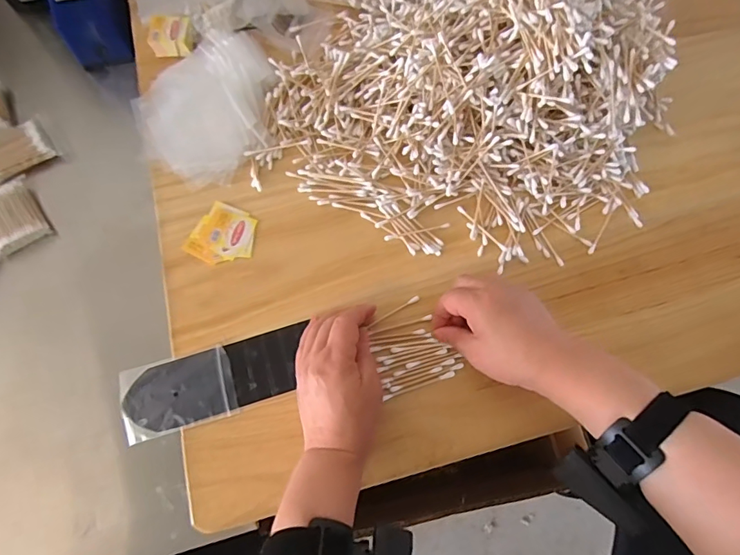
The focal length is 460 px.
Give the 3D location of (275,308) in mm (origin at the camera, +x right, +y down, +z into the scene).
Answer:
(-93, 31, 460)

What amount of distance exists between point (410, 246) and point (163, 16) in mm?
395

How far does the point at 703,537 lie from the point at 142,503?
1.518 feet

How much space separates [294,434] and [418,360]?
5.17 inches

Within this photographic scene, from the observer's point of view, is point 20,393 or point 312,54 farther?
point 312,54

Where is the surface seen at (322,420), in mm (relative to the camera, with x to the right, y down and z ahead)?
(-38, 114, 372)

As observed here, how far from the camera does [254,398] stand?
43.2 cm

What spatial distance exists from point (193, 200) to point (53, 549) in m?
0.356

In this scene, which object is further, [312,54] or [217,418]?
[312,54]

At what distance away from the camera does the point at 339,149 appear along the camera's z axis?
50.6 centimetres

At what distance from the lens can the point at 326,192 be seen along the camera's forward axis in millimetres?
496

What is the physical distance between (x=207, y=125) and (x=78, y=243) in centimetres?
20.2

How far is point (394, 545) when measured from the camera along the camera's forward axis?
334mm

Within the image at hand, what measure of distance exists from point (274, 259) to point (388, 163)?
0.157 meters

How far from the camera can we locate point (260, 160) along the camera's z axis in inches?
19.92

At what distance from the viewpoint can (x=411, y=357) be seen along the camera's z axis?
441 mm

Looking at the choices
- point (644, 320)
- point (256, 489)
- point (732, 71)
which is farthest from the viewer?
point (732, 71)

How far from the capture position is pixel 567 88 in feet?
1.459

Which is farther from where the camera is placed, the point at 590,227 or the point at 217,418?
the point at 590,227

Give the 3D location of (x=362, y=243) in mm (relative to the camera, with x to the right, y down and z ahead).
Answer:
(-7, -35, 478)

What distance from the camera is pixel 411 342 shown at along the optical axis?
44.6cm

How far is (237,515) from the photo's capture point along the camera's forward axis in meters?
0.402

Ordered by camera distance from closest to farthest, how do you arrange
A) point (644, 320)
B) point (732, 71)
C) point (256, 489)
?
point (256, 489) → point (644, 320) → point (732, 71)
